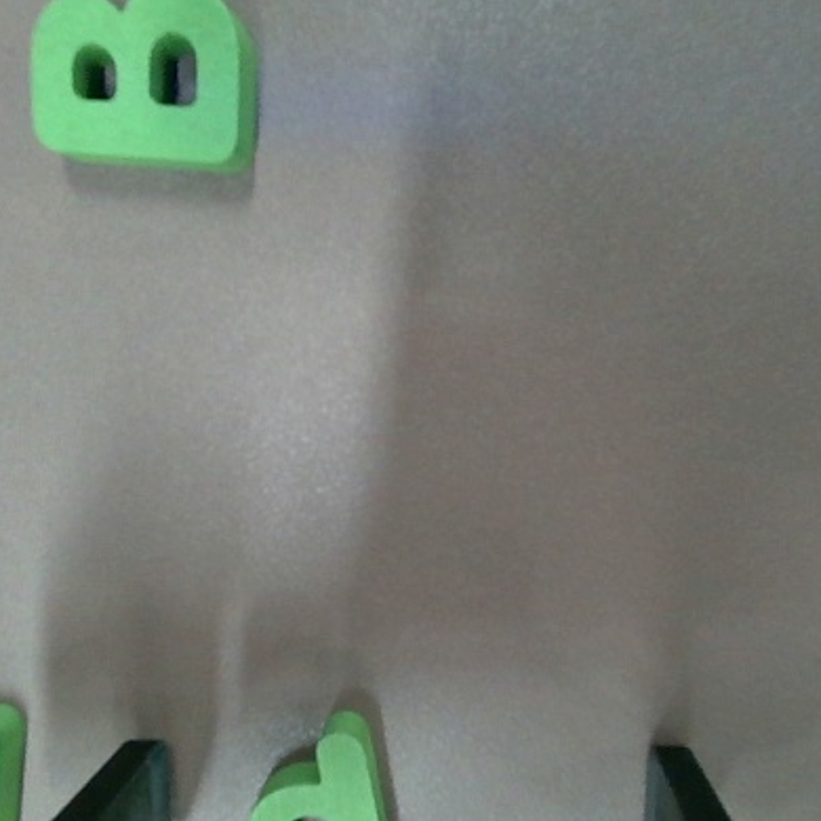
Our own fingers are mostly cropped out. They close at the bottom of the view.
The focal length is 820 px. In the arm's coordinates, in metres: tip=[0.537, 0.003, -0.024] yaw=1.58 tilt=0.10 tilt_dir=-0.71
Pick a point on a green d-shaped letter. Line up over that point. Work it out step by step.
Green d-shaped letter: pixel (323, 817)
Going straight down, the gripper lands at: (407, 787)
Gap right in the image ~ -0.011 m
Gap up in the image ~ 0.008 m (as if seen from straight overhead; perspective puts the point's pixel below the landing spot)
Image right, in the arm's axes = (cos(yaw), sin(yaw)) = (cos(1.58), sin(1.58)) = (-0.009, 1.000)
Image up, in the arm's axes = (-sin(yaw), cos(yaw)) = (-1.000, -0.009)
Move = gap right * image right + gap up * image up = -0.011 * (-0.009, 1.000) + 0.008 * (-1.000, -0.009) = (-0.008, -0.011) m
Goal = tip + move = (0.537, 0.003) + (-0.008, -0.011) = (0.529, -0.008) m
Length of the move = sqrt((-0.008)**2 + (-0.011)**2) = 0.014 m
Lined up already (within 0.02 m)? 0.014 < 0.02, so yes
